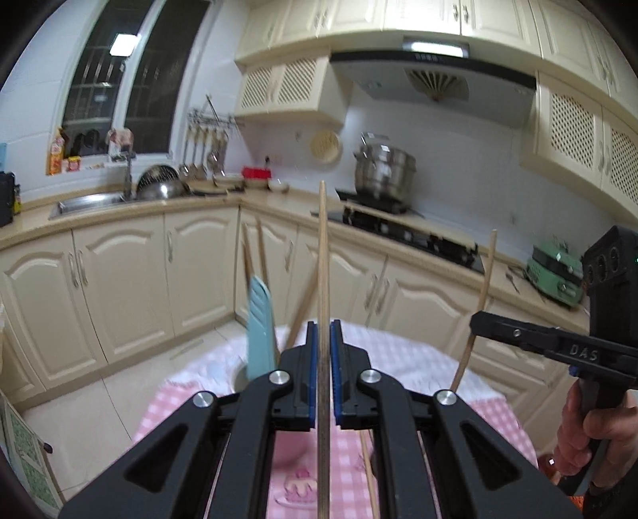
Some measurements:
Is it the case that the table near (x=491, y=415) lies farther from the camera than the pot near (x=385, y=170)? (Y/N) N
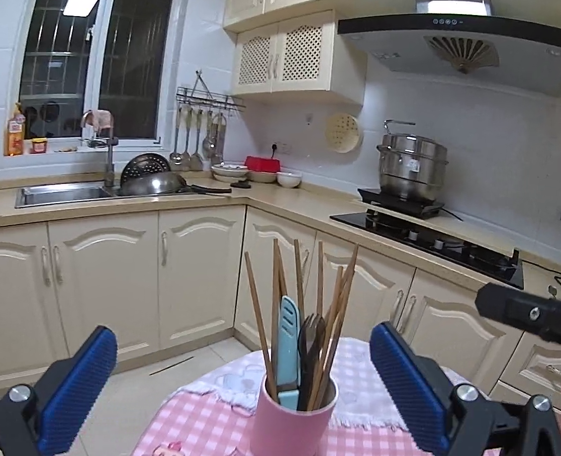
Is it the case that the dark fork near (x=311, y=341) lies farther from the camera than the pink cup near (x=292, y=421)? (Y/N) Y
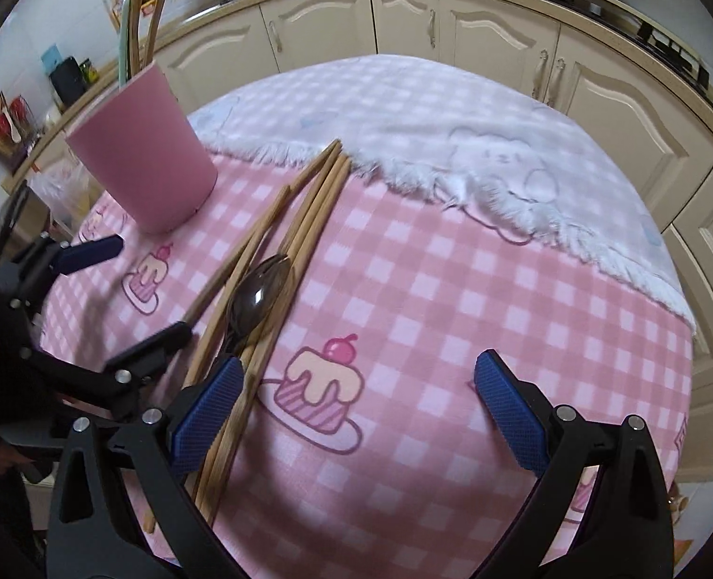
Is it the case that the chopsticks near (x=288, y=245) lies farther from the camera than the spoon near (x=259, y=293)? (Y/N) Y
